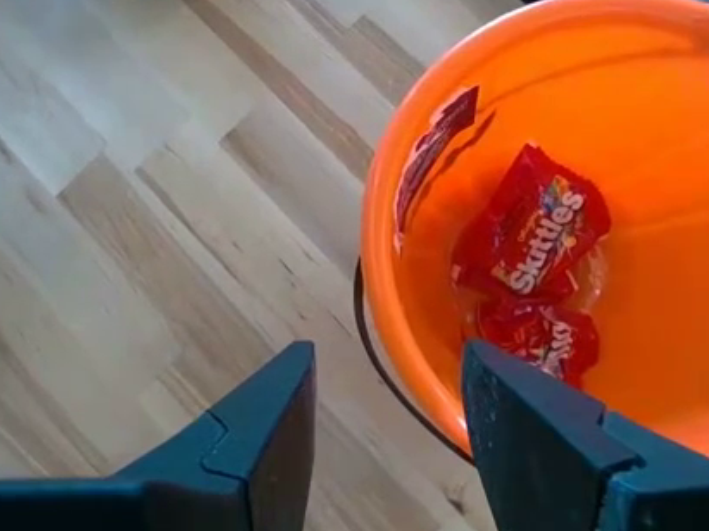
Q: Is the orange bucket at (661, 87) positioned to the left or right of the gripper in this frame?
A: right
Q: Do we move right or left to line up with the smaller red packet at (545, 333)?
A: right
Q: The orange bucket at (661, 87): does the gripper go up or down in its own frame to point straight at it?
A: up
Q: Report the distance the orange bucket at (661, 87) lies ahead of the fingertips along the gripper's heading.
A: ~12.4 centimetres
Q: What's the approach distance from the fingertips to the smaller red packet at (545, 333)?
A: ~15.6 centimetres
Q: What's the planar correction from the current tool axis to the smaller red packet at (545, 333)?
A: right 9.0 centimetres, down 7.4 centimetres
